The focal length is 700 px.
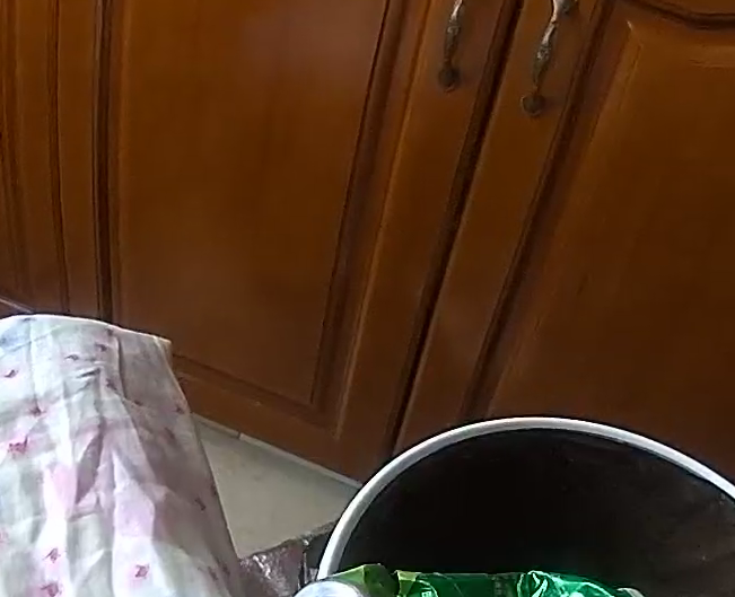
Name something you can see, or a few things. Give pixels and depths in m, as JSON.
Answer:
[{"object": "trash bin", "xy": [637, 448], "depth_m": 0.248}]

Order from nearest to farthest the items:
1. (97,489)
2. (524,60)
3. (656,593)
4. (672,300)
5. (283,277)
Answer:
(97,489) < (656,593) < (524,60) < (672,300) < (283,277)

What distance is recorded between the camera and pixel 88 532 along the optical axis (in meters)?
0.199

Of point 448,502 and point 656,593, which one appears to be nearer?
point 448,502

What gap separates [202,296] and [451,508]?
53.7 centimetres

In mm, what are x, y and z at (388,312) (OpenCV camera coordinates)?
(20, 12, 655)

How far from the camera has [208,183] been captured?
65.7cm

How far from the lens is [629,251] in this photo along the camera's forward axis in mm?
545

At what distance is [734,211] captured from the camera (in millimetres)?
493

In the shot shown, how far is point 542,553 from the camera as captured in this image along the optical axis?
0.269m

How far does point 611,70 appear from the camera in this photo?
19.13 inches

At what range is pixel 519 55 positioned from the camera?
0.503 metres

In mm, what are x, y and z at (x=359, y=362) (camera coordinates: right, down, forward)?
(-8, 64, 696)

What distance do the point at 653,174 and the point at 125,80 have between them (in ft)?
1.572

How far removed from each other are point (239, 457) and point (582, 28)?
600mm

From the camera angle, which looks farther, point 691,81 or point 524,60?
point 524,60

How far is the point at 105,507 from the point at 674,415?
1.747 feet

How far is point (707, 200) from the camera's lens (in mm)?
499
